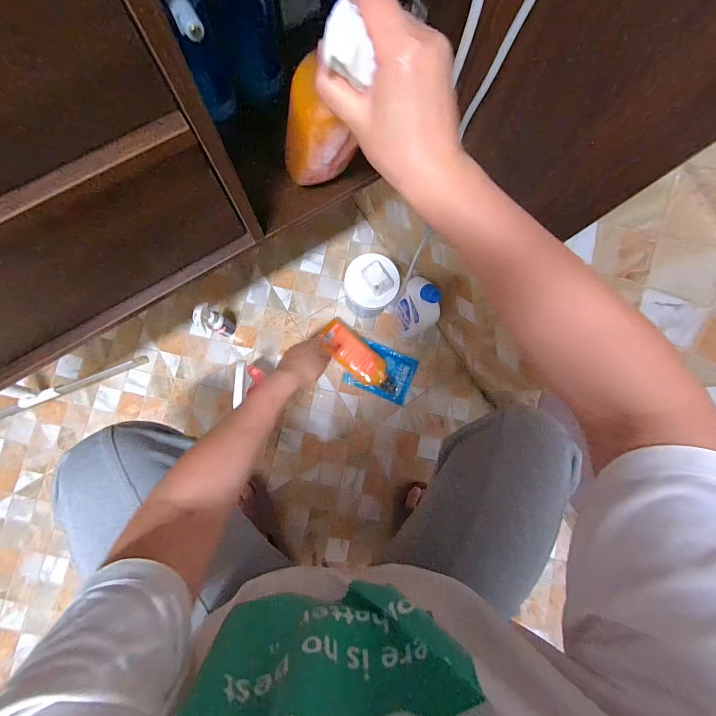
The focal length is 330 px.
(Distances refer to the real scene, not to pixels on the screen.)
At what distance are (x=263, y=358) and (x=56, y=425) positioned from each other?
473 mm

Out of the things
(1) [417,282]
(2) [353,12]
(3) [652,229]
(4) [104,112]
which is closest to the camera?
(2) [353,12]

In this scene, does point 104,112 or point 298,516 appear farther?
point 298,516

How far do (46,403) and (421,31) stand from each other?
0.956m

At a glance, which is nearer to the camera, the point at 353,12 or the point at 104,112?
the point at 353,12

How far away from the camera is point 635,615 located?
167 mm

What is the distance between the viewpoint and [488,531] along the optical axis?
0.418 m

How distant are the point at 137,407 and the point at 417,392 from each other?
648 mm

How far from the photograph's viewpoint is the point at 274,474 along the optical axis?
757mm

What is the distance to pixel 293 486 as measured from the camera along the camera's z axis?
0.761 m

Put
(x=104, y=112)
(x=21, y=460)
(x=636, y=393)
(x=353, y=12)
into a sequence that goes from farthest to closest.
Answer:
(x=21, y=460), (x=104, y=112), (x=636, y=393), (x=353, y=12)

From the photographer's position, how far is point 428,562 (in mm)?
459

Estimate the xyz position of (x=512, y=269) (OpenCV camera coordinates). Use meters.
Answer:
(0.107, -0.062, 0.232)

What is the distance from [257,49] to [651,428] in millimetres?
513

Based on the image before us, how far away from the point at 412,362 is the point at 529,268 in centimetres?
57.0

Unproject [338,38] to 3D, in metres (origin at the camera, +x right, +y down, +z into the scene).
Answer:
(-0.011, -0.187, 0.195)

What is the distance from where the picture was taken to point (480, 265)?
0.250 m

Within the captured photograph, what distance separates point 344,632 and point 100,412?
0.765 meters

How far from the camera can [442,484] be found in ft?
1.641

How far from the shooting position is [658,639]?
157mm

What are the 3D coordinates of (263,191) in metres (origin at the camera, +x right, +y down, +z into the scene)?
(-0.130, -0.229, 0.459)

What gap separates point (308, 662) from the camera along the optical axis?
0.757 feet

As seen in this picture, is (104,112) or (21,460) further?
(21,460)
